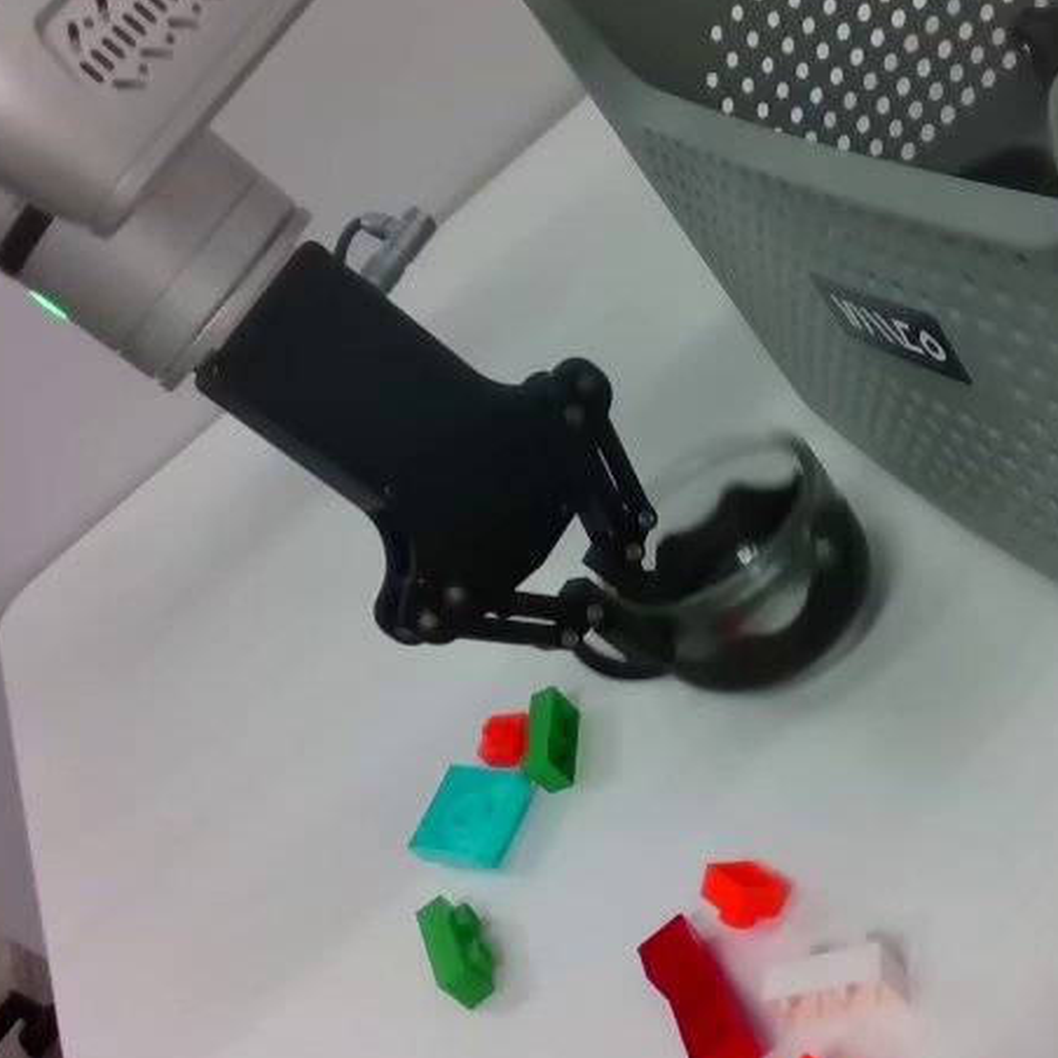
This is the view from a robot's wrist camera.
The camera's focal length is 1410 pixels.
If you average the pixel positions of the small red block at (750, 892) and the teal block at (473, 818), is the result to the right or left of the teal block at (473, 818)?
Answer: right
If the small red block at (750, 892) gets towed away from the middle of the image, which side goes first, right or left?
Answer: right
